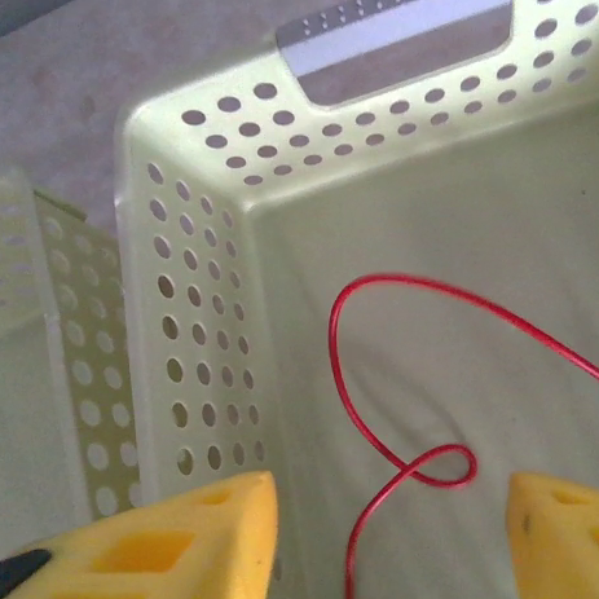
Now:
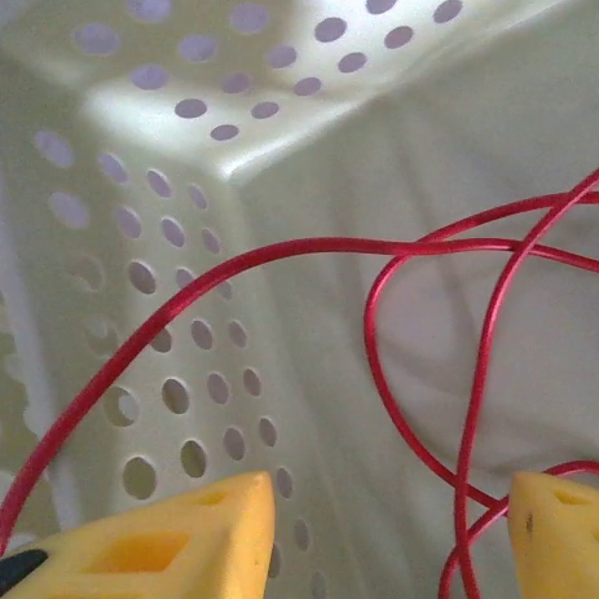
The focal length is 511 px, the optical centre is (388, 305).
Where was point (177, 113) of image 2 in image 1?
[227, 163]
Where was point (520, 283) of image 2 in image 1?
[432, 306]
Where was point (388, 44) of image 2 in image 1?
[367, 142]
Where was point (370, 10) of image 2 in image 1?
[358, 123]
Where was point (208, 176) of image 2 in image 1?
[236, 207]
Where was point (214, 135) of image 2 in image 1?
[245, 180]
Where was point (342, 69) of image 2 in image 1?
[336, 152]
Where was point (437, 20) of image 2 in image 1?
[400, 133]
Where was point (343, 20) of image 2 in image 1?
[341, 126]
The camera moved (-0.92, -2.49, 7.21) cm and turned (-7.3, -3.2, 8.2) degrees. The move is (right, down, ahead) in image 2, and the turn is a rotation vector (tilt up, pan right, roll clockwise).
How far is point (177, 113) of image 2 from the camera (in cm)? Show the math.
Same point in image 1: (227, 163)
Lens distortion: small
With the camera's turn undone = (227, 163) rotated by (7.3, 3.2, -8.2) degrees = (228, 117)
Parallax in x = 228 - 177 = 51 px
Pixels from centre = 228 - 388 = -160 px
Depth = (focal length · move right - pixels from centre · move ahead) / parallax = (511 · (-0.92) - (-160) · 7.21) / 51 = (-470.12 - (-1153.6)) / 51 = 683.48 / 51 = 13.4 cm
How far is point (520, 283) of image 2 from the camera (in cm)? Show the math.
Same point in image 1: (432, 306)
Lens distortion: small
With the camera's turn undone = (432, 306) rotated by (7.3, 3.2, -8.2) degrees = (456, 232)
Parallax in x = 456 - 520 = -64 px
Pixels from centre = 456 - 388 = 68 px
Depth = (focal length · move right - pixels from centre · move ahead) / parallax = (511 · (-0.92) - 68 · 7.21) / (-64) = (-470.12 - 490.28) / (-64) = -960.4 / (-64) = 15.0 cm
